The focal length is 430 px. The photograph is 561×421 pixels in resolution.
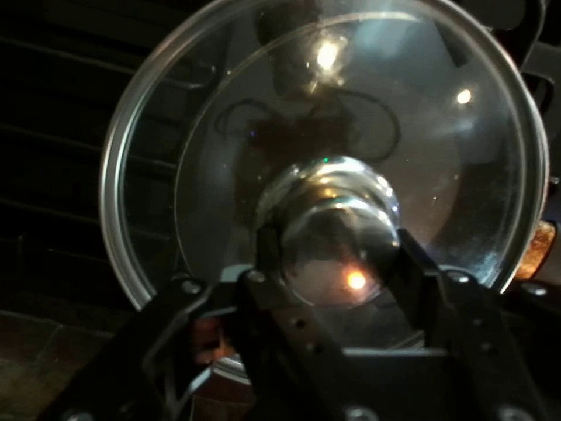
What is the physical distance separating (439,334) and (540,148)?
0.391 feet

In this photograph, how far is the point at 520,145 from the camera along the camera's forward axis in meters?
0.19

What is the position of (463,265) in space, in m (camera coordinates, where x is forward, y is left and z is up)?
(0.212, -0.087, -0.026)

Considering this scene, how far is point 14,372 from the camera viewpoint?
32.2 cm

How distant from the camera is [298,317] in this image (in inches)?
3.88

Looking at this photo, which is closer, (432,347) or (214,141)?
(432,347)

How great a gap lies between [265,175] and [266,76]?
4.2cm

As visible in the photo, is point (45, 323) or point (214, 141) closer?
point (214, 141)

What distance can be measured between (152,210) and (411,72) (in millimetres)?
127

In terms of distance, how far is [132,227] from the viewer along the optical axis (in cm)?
19.2

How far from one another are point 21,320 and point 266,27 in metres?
0.34

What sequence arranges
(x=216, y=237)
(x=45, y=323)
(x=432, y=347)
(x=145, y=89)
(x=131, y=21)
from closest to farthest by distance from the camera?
1. (x=432, y=347)
2. (x=145, y=89)
3. (x=216, y=237)
4. (x=131, y=21)
5. (x=45, y=323)

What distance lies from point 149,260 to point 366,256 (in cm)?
10.3

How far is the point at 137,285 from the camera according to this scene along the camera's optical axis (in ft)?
0.64

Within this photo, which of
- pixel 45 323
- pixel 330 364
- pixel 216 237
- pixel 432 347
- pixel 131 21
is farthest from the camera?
pixel 45 323

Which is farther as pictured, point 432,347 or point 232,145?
point 232,145

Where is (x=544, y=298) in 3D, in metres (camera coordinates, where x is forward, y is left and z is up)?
(0.118, -0.069, -0.023)

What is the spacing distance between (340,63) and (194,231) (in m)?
0.10

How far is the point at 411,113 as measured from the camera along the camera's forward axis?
0.19 m

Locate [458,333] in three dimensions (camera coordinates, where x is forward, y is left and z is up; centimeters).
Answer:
(9.6, -3.8, -2.7)

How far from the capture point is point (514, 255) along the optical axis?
207 millimetres

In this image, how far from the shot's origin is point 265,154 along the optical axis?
188 millimetres

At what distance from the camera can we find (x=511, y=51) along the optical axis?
259mm
